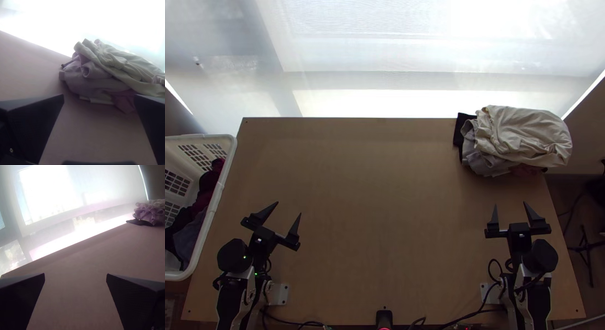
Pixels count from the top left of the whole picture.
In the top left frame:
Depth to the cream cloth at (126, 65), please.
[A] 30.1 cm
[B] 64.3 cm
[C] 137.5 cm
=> [A]
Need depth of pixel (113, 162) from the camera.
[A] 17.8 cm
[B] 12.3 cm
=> [A]
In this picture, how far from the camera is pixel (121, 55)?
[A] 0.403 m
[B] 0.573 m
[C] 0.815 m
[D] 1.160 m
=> [A]
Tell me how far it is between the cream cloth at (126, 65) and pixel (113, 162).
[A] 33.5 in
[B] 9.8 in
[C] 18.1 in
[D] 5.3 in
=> [B]
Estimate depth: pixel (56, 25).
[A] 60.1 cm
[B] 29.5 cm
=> [A]
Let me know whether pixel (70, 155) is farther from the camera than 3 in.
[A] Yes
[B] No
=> [A]
